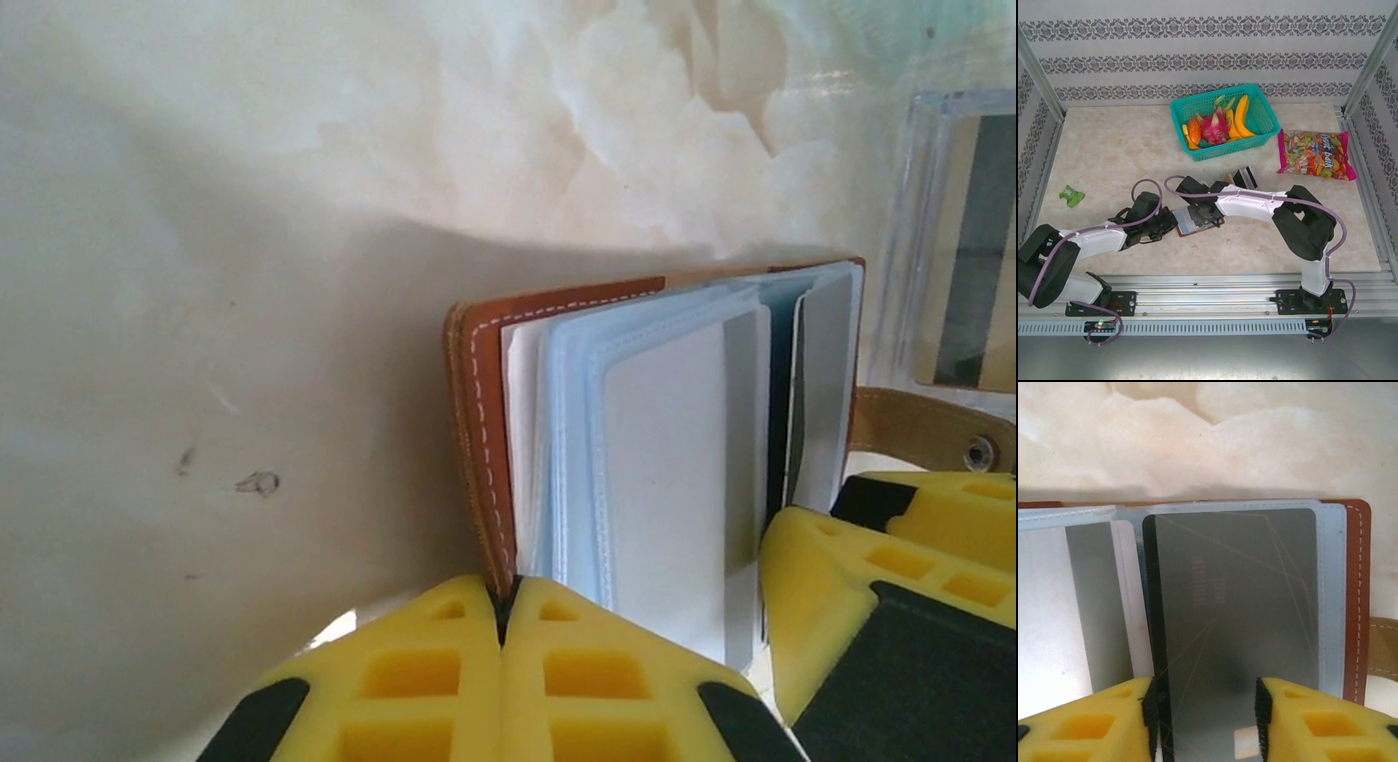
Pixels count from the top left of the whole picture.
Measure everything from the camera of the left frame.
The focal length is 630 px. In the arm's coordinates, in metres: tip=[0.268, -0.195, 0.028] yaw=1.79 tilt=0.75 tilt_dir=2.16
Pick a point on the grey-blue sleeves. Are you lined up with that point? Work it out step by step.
Grey-blue sleeves: pixel (668, 444)
Going straight down, the gripper lands at: (441, 573)
Gap right in the image ≈ 0.040 m
Gap up in the image ≈ 0.019 m
Image right, in the arm's axes = (cos(yaw), sin(yaw)) = (cos(1.79), sin(1.79)) = (-0.217, 0.976)
Image up, in the arm's axes = (-sin(yaw), cos(yaw)) = (-0.976, -0.217)
Move = gap right * image right + gap up * image up = 0.040 * (-0.217, 0.976) + 0.019 * (-0.976, -0.217) = (-0.027, 0.035) m
Goal = tip + move = (0.268, -0.195) + (-0.027, 0.035) = (0.241, -0.160) m
Distance to move = sqrt((-0.027)^2 + 0.035^2) = 0.044 m
Lined up (within 0.02 m)? 0.044 >= 0.02, so no
